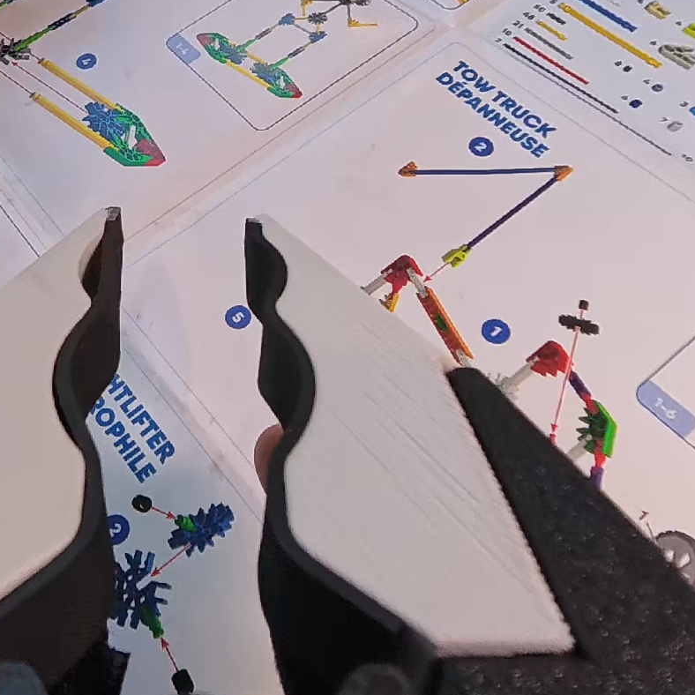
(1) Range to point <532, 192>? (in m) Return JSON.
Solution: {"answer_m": 0.211}
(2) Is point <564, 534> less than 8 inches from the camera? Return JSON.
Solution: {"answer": true}
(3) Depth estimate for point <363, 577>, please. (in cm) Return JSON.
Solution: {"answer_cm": 7.2}
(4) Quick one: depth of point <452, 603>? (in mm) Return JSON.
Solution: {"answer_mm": 72}
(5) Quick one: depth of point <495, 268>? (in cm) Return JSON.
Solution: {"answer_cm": 20.1}
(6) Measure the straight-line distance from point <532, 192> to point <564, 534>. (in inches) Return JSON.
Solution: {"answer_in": 5.8}
